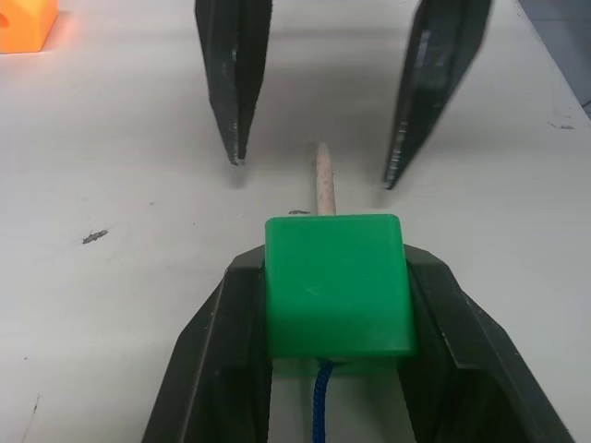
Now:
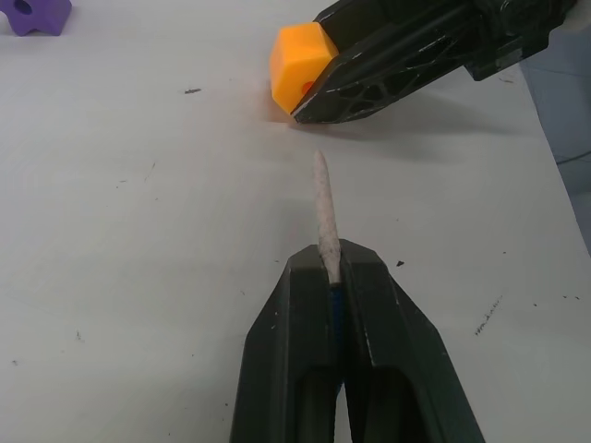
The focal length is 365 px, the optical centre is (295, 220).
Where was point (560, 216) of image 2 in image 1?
out of view
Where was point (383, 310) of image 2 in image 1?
on the gripper
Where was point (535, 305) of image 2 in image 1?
out of view
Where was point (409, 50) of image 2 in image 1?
moved
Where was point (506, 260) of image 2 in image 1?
out of view
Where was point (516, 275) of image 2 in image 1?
out of view
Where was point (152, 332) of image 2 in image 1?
out of view
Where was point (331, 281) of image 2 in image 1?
on the gripper
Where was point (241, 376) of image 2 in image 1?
on the gripper
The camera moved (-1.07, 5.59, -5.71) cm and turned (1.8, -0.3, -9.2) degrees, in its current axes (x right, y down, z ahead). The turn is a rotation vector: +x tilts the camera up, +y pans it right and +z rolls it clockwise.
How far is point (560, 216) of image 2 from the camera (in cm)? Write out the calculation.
In image 1: out of view, so can't triangulate
Depth: about 14.2 cm
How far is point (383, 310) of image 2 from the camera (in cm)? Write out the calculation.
In image 1: it moves with the camera, so can't triangulate
Depth: about 6.6 cm
